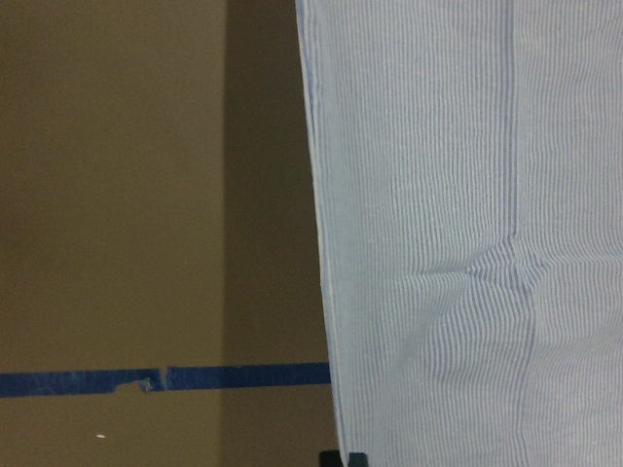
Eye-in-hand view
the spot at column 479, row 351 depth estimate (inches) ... 9
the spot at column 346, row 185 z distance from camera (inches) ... 8
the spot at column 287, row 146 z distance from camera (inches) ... 8
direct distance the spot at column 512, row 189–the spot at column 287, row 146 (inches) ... 5
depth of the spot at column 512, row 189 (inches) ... 9
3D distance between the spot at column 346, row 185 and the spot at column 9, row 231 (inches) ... 6
